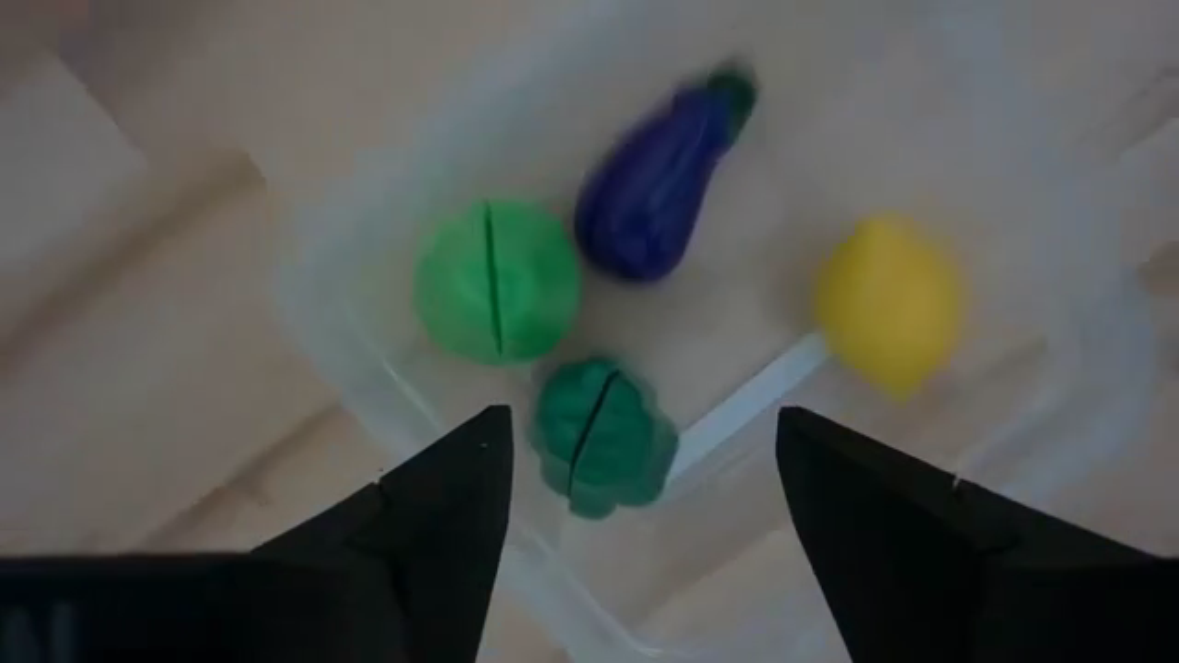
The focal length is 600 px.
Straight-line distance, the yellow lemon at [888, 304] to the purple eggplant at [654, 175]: 79 mm.
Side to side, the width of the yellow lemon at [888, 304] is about 48 mm.
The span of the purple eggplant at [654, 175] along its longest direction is 65 mm.
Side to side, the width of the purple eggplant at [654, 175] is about 29 mm.
